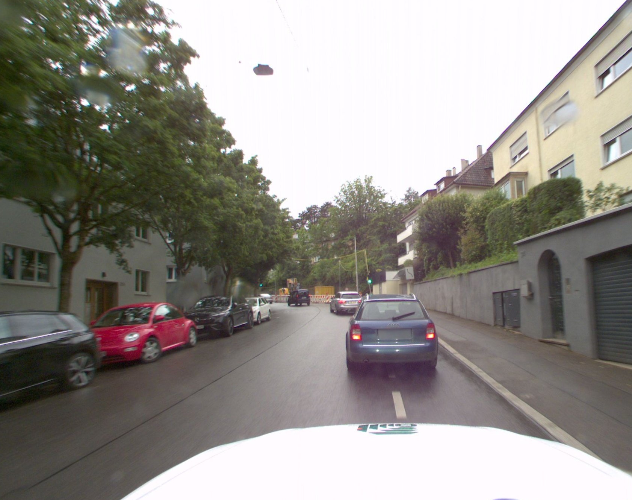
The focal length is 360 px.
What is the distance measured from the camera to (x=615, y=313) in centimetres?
571

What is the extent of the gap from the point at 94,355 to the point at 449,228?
1762 centimetres

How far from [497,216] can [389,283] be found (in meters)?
23.6

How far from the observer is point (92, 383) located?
7.28 meters

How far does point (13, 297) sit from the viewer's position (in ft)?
46.9

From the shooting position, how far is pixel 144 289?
877 inches

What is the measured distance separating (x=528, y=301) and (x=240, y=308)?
1150 cm

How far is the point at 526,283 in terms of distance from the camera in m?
8.65

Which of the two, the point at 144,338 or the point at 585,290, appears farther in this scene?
the point at 144,338

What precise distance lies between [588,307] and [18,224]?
57.9 feet

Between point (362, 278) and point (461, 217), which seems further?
point (362, 278)

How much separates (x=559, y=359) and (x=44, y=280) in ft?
58.7

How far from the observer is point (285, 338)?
1168 cm

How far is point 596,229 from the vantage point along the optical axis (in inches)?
239

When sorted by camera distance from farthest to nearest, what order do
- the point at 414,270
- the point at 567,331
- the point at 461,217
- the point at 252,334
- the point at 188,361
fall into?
the point at 414,270 → the point at 461,217 → the point at 252,334 → the point at 188,361 → the point at 567,331

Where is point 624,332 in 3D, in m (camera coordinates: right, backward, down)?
(5.41, -5.45, 1.40)

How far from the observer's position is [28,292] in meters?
14.8

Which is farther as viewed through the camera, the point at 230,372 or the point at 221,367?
the point at 221,367

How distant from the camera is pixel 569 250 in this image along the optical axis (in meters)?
6.94

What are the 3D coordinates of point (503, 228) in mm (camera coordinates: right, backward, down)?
(7070, -12820, -848)

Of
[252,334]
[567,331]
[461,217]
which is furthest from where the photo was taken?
[461,217]

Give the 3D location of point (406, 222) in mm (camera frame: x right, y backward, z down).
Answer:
(11488, -44485, -3407)

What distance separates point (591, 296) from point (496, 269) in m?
5.19
